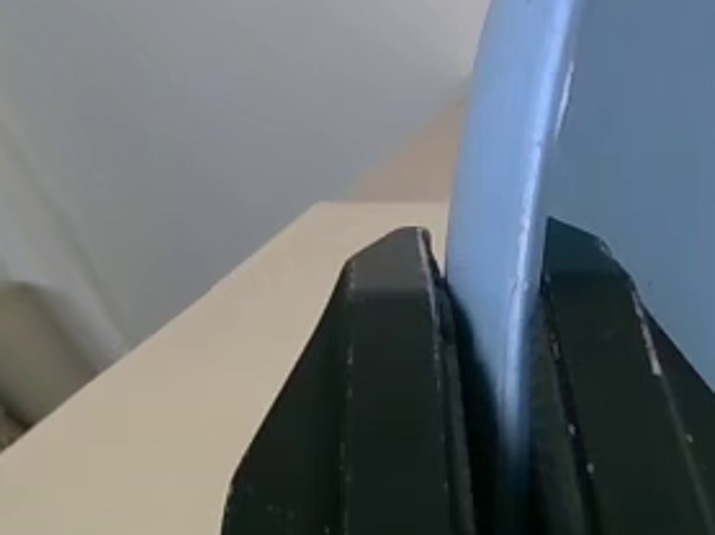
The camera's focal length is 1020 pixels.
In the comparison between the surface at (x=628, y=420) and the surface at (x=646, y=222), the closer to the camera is the surface at (x=628, y=420).
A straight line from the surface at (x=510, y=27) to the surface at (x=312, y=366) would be 3.1 cm long.
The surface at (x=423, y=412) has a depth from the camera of 6.6 cm.
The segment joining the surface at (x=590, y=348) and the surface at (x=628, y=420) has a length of 0.6 cm.
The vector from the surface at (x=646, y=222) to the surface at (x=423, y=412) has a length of 6.6 cm.
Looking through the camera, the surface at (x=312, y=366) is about 7.3 cm away.
